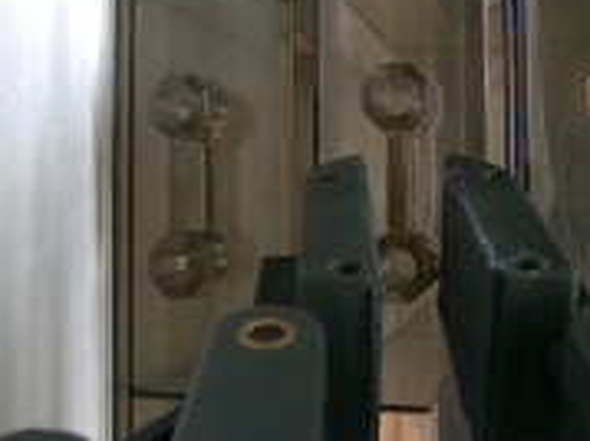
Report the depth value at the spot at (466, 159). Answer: 95 millimeters.
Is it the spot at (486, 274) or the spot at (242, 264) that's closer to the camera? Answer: The spot at (486, 274).
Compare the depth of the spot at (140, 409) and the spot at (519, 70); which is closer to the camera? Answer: The spot at (519, 70).
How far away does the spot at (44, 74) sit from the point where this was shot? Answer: 113 millimeters.
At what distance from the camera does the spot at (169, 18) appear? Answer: 125 millimeters.
